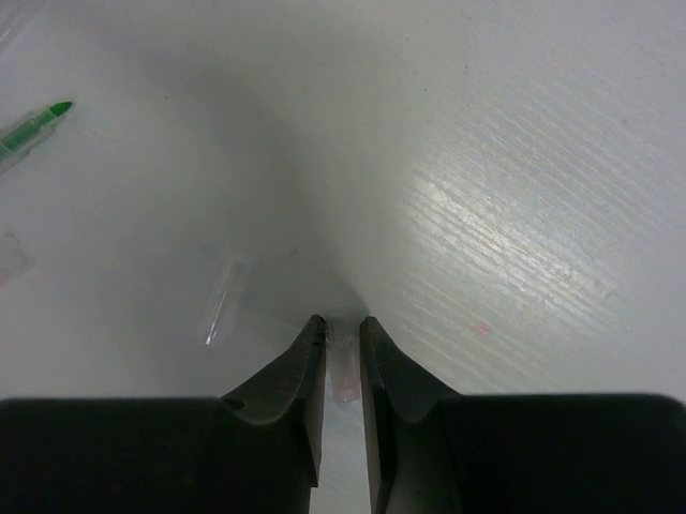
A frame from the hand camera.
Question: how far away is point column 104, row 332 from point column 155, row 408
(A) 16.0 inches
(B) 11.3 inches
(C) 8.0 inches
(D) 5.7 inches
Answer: D

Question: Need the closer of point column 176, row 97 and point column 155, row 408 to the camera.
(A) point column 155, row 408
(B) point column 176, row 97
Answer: A

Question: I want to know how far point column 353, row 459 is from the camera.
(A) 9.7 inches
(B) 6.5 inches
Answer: B

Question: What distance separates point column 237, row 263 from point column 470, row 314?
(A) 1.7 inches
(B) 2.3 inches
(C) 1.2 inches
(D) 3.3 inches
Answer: D

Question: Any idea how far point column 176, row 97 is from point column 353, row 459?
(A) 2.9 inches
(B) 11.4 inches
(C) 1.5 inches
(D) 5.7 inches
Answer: D

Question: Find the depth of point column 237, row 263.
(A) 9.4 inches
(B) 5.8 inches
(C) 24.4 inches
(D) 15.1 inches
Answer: B

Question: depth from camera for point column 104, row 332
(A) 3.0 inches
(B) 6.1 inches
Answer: B

